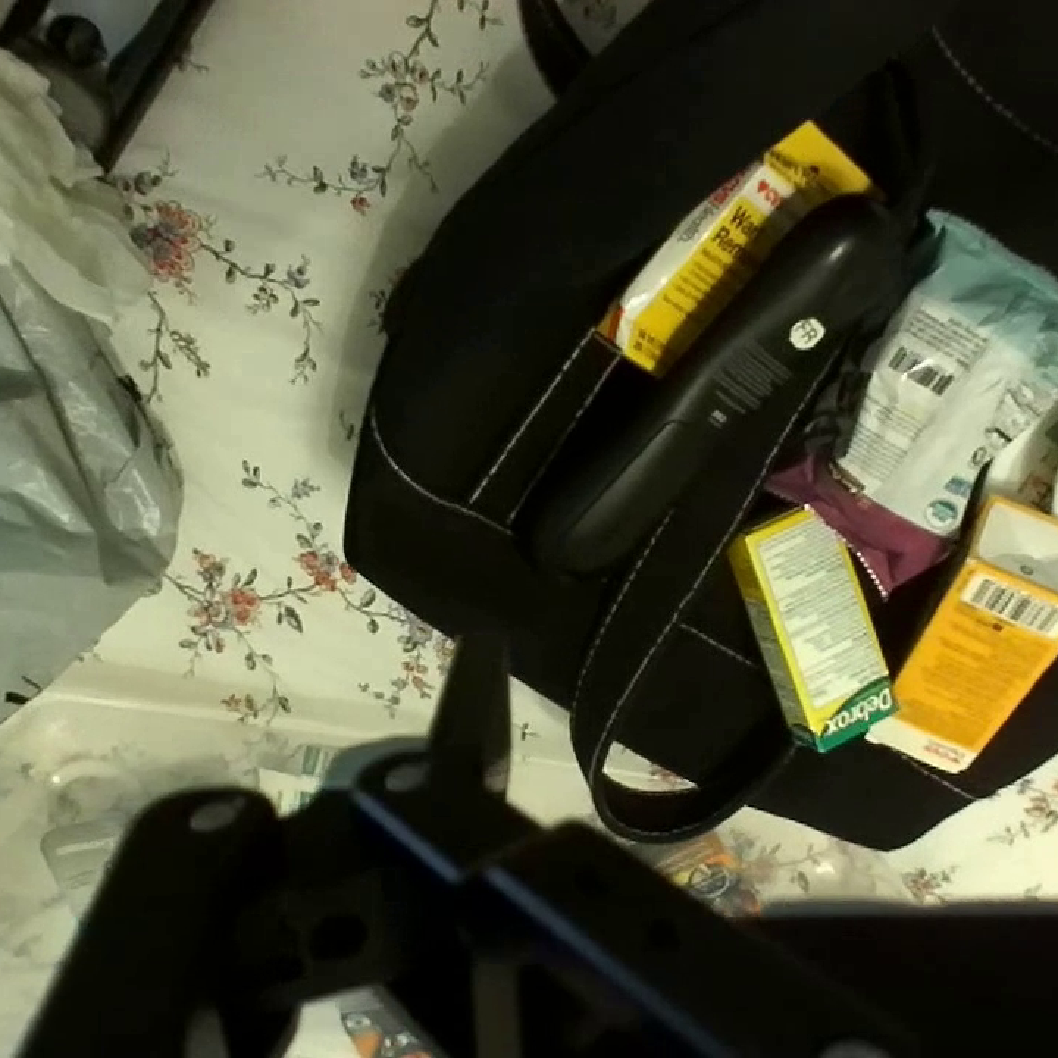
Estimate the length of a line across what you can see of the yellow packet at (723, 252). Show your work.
Real size ≈ 11.9 cm
Edges: (616, 348), (839, 150)
Size in the image = sqrt((839 - 616)^2 + (348 - 150)^2) = 298 px
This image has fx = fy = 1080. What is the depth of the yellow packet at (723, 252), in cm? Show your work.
Distance = focal length * real size / size in the image = 1080 * 11.9 / 298 = 43.1 cm
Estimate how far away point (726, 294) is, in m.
0.42
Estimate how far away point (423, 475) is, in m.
0.42
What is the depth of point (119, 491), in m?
0.49
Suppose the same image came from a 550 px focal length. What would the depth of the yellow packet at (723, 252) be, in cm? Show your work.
Distance = focal length * real size / size in the image = 550 * 11.9 / 298 = 22.0 cm
